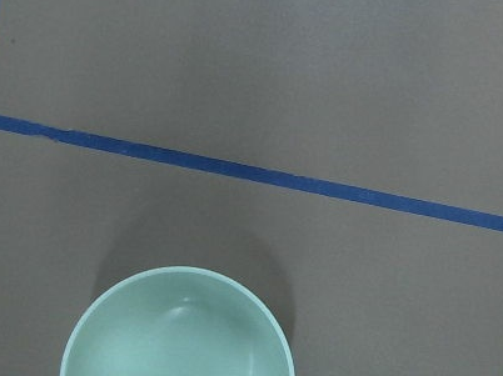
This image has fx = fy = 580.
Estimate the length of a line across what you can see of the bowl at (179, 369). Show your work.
True span ≈ 13.3 cm
Edge pixels: (61, 361), (292, 361)
Span in the image = 292 - 61 = 231 px
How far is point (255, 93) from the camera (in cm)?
39.6
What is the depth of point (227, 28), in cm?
39.8
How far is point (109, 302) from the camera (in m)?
0.341
